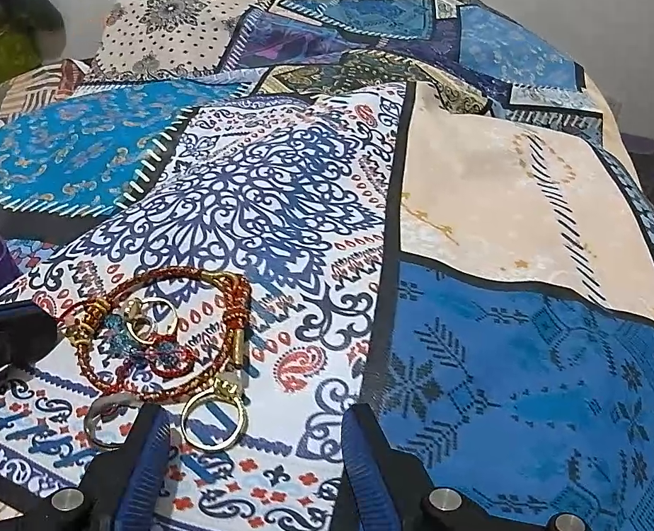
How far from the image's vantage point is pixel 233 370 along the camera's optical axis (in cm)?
13.5

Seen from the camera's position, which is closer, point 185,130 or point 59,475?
point 59,475

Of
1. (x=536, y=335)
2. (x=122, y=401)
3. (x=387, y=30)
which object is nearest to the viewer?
(x=122, y=401)

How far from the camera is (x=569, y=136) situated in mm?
321

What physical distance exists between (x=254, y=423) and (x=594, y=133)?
525 millimetres

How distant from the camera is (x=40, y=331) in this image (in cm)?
13.4

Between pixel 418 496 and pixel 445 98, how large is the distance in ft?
1.400

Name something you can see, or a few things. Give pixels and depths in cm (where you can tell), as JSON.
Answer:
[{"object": "gold ring", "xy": [215, 422]}, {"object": "patchwork bedspread", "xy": [548, 380], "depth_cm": 13.6}, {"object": "silver ring", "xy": [109, 422]}, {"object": "red braided bracelet", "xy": [187, 271]}]

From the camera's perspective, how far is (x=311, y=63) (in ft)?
1.491

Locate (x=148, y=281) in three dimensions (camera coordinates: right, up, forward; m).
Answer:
(-0.068, -0.006, 0.158)

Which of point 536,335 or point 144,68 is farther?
point 144,68

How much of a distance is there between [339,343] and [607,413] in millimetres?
101

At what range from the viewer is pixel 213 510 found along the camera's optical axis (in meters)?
0.092

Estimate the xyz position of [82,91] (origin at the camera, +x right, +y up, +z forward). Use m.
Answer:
(-0.356, 0.277, 0.553)

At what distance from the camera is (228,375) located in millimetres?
134

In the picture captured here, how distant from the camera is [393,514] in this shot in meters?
0.073

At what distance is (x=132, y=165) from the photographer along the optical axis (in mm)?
281

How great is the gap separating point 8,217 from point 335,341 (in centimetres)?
26.2
